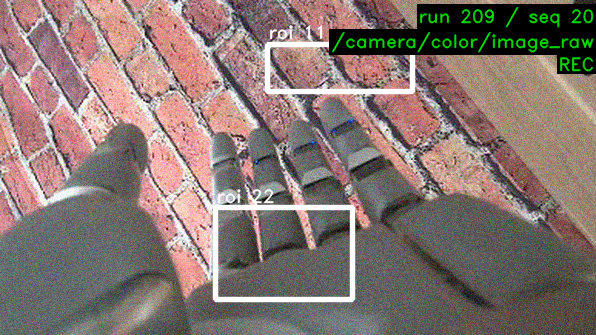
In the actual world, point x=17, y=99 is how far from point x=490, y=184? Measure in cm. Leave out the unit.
83.6
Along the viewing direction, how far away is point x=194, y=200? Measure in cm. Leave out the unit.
54.1
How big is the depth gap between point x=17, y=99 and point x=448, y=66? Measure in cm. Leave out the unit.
11.6
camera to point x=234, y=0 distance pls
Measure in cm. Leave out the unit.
53.9
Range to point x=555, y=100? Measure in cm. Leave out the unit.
36.6
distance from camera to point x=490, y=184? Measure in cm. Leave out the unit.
50.2
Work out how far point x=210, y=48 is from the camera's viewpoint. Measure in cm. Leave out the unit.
54.0
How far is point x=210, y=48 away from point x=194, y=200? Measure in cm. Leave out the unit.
23.0
